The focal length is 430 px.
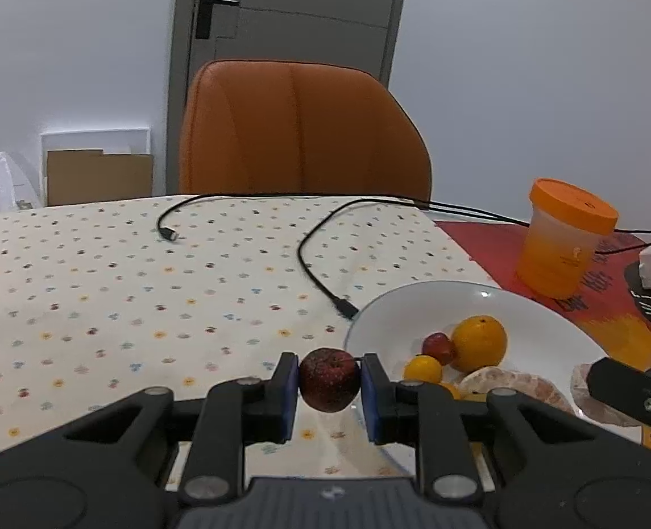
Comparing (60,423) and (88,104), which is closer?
(60,423)

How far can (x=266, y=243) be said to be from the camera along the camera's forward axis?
421 millimetres

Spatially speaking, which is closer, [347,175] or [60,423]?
[60,423]

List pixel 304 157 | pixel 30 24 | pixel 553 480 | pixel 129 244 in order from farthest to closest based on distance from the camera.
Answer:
pixel 30 24, pixel 304 157, pixel 129 244, pixel 553 480

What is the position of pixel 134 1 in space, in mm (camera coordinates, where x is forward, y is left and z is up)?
(1235, 711, 969)

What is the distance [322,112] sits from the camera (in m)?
0.699

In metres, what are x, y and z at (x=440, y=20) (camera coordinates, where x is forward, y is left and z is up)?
(1.290, -0.404, 0.868)

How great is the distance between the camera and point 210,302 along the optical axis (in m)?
0.329

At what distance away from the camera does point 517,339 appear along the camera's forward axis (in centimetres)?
31.0

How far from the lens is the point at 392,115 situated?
0.738 metres

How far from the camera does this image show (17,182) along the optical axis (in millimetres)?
1276

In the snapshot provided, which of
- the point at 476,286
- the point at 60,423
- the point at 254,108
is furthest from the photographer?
the point at 254,108

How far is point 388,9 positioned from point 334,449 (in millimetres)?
1759

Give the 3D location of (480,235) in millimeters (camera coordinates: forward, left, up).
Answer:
(528, -201, 38)

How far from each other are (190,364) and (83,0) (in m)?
1.596

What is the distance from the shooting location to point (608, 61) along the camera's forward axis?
2.306 ft

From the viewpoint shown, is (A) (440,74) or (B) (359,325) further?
(A) (440,74)

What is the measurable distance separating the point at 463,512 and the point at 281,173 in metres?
0.651

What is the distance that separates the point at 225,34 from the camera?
1.405 m

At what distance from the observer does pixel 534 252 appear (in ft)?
1.374

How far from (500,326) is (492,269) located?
184 mm

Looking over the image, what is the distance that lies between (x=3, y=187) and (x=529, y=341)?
1650 millimetres

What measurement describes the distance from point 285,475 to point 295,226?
0.999ft
